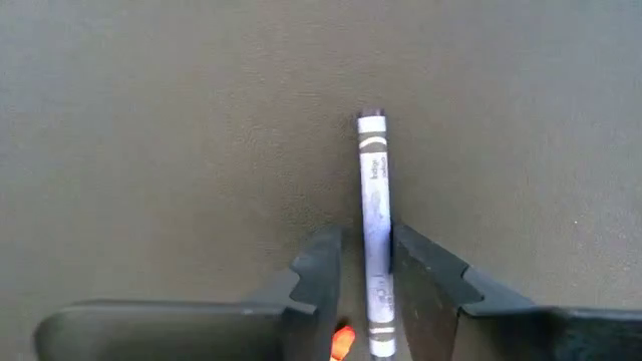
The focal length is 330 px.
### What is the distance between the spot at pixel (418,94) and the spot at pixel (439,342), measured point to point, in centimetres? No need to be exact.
roughly 7 centimetres

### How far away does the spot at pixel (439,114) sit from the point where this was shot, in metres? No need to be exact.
The camera is 0.11 metres from the spot at pixel (439,114).

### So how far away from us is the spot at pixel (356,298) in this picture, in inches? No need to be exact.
Approximately 4 inches.

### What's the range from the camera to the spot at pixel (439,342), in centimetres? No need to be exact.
6 centimetres from the camera.

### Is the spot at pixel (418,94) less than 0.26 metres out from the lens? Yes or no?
yes

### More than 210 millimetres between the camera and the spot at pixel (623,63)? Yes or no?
no

